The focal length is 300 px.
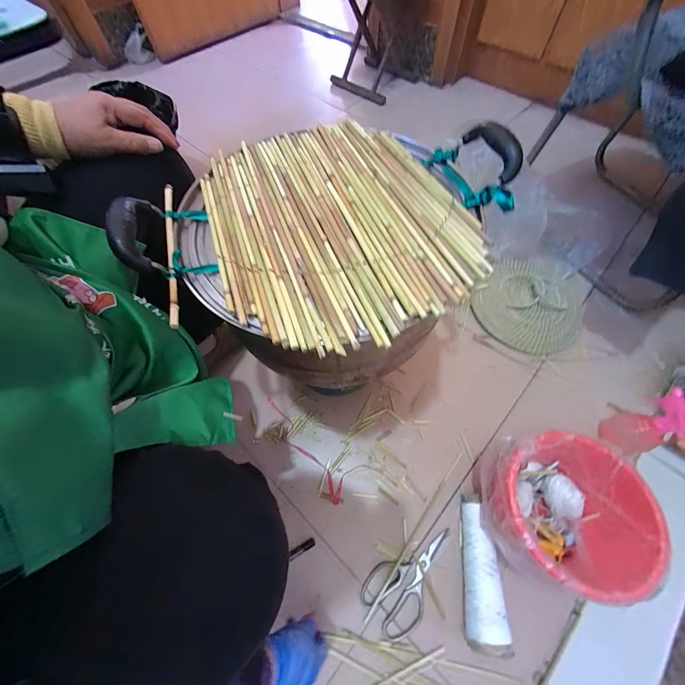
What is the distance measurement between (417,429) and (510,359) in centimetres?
30.7

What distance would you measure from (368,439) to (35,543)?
0.572 metres

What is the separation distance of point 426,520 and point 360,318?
1.665 feet

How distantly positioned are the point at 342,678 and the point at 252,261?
2.205 feet

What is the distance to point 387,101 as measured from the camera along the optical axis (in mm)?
1316

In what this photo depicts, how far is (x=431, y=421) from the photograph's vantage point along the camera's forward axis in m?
0.688

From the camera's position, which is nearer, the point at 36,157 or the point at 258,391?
the point at 36,157

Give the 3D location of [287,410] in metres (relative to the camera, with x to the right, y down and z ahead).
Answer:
(-0.130, 0.160, 0.713)

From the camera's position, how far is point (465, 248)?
1.054 ft

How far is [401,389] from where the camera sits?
71.8cm

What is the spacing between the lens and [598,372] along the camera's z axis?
74.2cm

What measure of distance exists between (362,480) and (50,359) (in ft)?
1.838

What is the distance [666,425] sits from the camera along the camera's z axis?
542 millimetres

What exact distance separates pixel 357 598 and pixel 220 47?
2.265m

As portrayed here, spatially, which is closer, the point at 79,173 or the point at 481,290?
the point at 79,173

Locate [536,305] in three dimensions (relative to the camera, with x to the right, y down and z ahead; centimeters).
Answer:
(49.7, -9.6, 76.0)

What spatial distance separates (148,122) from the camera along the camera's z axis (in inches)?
14.95

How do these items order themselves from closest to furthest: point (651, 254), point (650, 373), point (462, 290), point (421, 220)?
point (462, 290) → point (421, 220) → point (651, 254) → point (650, 373)

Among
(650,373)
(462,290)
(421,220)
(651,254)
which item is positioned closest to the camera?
(462,290)

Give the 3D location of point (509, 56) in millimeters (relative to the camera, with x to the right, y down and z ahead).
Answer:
(723, -1238, 1273)

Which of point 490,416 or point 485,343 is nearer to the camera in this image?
point 490,416

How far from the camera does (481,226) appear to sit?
0.333 m

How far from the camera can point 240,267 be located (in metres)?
0.327
